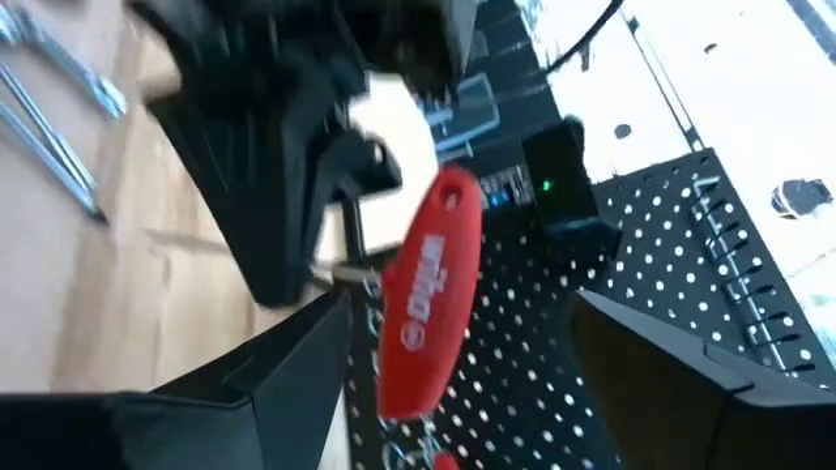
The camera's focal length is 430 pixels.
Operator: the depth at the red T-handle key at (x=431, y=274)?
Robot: Estimated at 12.0 centimeters.
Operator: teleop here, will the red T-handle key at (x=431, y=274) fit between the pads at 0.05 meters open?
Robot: Yes.
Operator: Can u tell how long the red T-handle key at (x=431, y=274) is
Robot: Probably 7.3 centimeters.
